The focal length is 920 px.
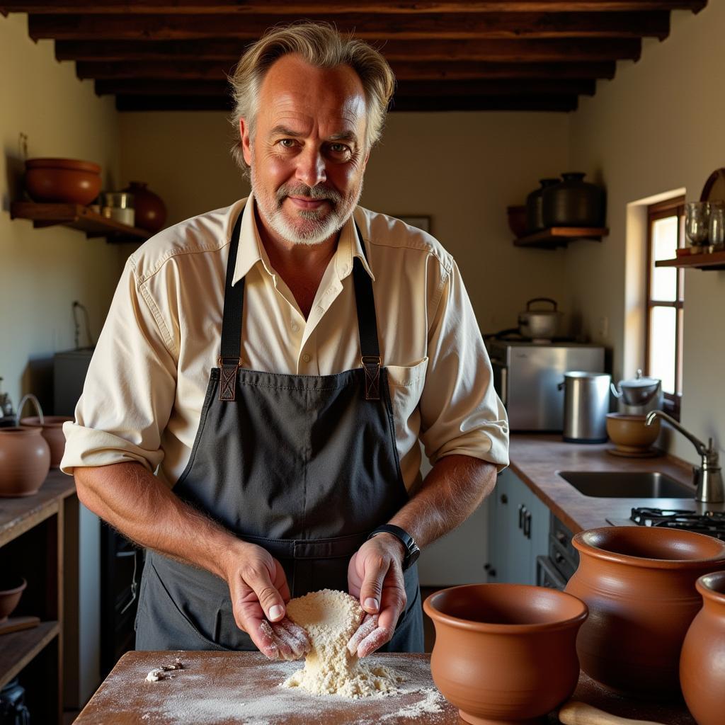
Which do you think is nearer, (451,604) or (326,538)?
(451,604)

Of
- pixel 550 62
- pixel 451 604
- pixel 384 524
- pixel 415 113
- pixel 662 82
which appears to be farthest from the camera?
pixel 415 113

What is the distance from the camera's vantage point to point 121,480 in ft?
5.05

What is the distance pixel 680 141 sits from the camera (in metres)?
3.64

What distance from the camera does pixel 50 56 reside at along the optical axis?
4.28 meters

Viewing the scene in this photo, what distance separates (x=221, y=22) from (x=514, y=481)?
2.36m

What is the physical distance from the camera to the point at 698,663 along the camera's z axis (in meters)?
1.03

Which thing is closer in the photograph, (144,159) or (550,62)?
(550,62)

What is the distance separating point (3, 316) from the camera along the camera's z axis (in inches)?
146

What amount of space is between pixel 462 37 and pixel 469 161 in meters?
1.61

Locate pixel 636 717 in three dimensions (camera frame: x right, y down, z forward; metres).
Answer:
(0.34, 0.43, 1.13)

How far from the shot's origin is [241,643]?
1586 mm

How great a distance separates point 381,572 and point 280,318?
20.3 inches

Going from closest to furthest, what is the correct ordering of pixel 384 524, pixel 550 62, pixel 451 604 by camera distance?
pixel 451 604
pixel 384 524
pixel 550 62

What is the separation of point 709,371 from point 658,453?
0.65 meters

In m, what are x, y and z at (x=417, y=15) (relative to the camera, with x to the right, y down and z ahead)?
(0.24, -1.49, 3.97)

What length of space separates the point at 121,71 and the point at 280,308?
139 inches

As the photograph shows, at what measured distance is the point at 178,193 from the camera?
219 inches

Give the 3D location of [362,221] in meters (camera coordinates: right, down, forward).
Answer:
(0.00, -0.27, 1.79)

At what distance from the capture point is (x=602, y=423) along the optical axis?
426 centimetres

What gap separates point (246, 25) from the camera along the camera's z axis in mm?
3932

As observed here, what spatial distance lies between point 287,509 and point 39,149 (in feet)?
10.1

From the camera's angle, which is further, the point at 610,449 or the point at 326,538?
the point at 610,449
